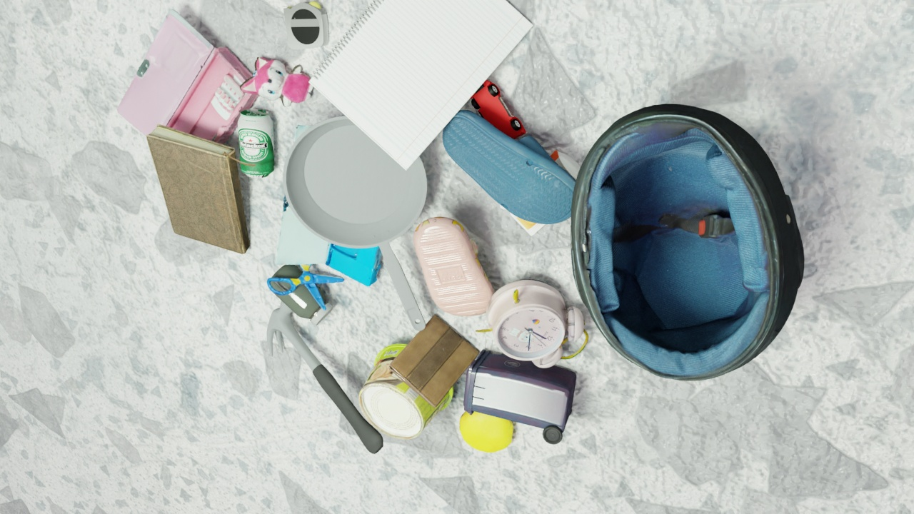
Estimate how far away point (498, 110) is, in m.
0.874
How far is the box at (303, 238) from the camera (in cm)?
100.9
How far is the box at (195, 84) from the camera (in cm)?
105.7
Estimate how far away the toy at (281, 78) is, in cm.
97.4
